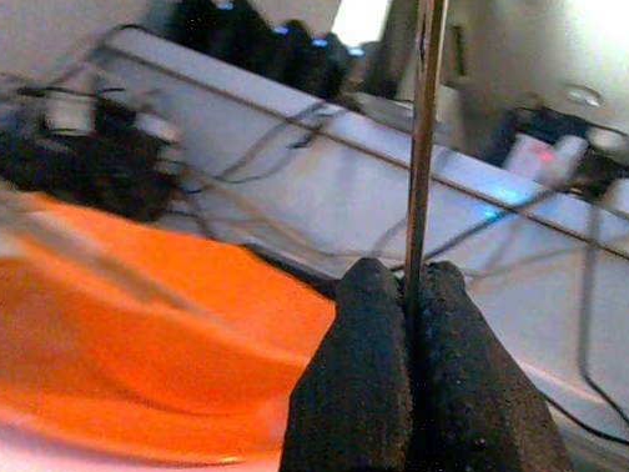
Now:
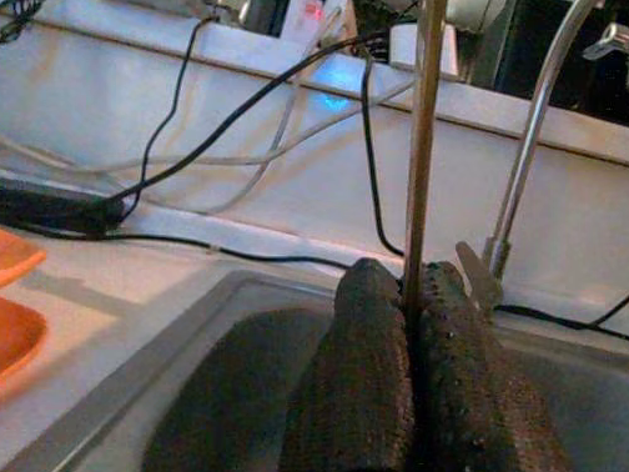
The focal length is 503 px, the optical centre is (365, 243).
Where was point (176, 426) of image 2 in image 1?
out of view
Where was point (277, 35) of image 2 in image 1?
[507, 169]
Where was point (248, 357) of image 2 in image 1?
hidden
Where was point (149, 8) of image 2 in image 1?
[406, 133]
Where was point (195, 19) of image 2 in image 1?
[445, 147]
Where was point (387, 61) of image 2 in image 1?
[609, 208]
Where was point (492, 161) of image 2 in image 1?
out of view
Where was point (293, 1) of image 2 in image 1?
[525, 142]
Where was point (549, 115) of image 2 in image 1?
out of view
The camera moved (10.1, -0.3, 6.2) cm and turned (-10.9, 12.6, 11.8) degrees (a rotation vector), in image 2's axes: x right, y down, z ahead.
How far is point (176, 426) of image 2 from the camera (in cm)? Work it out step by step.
In image 1: out of view, so can't triangulate
Depth by eye ≈ 26.6 cm
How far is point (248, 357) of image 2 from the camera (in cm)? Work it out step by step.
In image 1: hidden, so can't triangulate
Depth by eye ≈ 40.3 cm
